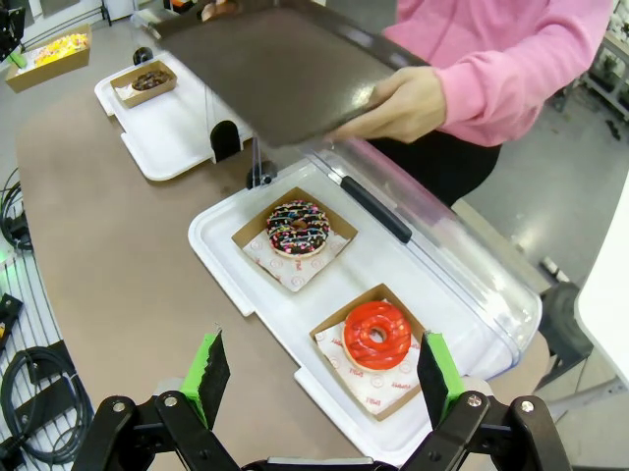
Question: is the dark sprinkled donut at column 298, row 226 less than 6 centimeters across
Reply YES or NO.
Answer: NO.

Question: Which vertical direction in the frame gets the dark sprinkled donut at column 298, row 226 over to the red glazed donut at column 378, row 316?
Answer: Down.

